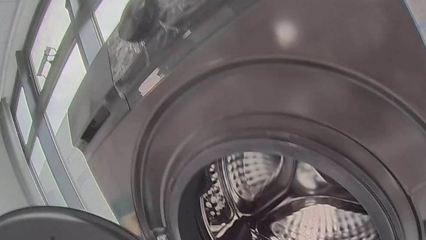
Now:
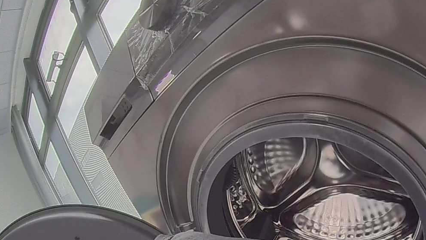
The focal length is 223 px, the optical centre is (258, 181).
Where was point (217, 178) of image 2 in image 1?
[187, 188]
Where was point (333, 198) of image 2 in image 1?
[311, 207]
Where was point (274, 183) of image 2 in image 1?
[252, 190]
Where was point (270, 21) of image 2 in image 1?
[239, 40]
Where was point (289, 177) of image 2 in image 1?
[267, 185]
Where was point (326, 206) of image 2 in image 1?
[304, 215]
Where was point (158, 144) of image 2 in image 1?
[133, 151]
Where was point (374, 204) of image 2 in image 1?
[351, 216]
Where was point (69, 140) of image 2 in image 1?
[56, 136]
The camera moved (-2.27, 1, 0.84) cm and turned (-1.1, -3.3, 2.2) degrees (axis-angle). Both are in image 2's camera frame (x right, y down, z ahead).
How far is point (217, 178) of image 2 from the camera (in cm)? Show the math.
Same point in image 1: (187, 188)
Lens distortion: small
With the camera's turn undone = (187, 188) rotated by (1.1, 3.3, -2.2) degrees = (201, 186)
Shift in x = 201 - 217 = -16 px
Pixels from centre = 201 - 258 = -57 px
Depth = (focal length × move right - pixels from centre × move ahead) / shift = (223 × (-2.27) - (-57) × 0.84) / (-16) = (-506.21 - (-47.88)) / (-16) = -458.33 / (-16) = 28.6 cm
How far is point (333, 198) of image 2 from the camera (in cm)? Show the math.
Same point in image 1: (311, 207)
Lens distortion: small
With the camera's turn undone = (311, 207) rotated by (1.1, 3.3, -2.2) degrees = (326, 201)
Shift in x = 326 - 333 = -7 px, too small to triangulate
Depth ≈ 53.7 cm
